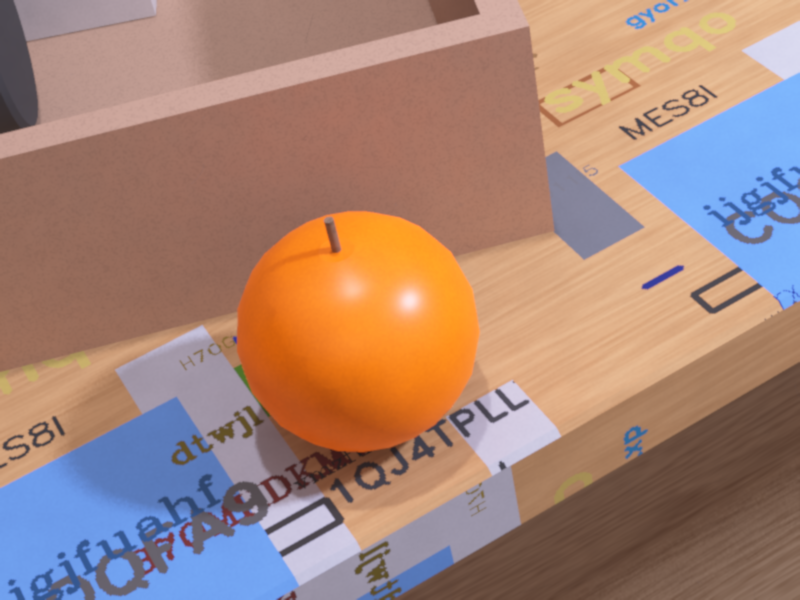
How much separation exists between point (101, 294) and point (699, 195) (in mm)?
182

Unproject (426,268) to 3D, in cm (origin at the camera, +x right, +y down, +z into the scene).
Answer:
(0.7, -0.8, 37.2)

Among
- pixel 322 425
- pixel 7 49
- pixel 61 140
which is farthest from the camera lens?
pixel 7 49

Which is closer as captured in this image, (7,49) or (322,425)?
(322,425)

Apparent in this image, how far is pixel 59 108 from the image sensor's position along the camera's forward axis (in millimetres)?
535

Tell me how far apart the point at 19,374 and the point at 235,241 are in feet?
0.257

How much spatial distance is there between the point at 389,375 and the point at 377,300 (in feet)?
0.061

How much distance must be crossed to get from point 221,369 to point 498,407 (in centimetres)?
8.4

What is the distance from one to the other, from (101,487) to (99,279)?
0.203ft

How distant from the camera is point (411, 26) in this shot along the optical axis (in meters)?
0.536

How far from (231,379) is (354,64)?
0.098 meters

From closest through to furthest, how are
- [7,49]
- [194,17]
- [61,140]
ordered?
[61,140], [7,49], [194,17]

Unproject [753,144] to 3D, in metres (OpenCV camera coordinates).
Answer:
(0.111, -0.049, 0.464)

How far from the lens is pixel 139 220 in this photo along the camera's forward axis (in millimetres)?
418

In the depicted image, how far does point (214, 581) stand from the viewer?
1.243ft

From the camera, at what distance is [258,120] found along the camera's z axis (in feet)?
1.322

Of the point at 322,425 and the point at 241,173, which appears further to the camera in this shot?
the point at 241,173

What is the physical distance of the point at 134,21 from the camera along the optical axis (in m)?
0.569

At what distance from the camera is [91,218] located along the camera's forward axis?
41.5 centimetres

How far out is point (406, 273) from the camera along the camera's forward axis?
0.368 m

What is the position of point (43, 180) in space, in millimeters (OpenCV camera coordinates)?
(-97, -32, 403)

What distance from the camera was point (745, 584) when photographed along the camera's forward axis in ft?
3.570

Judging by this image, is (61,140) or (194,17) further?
(194,17)
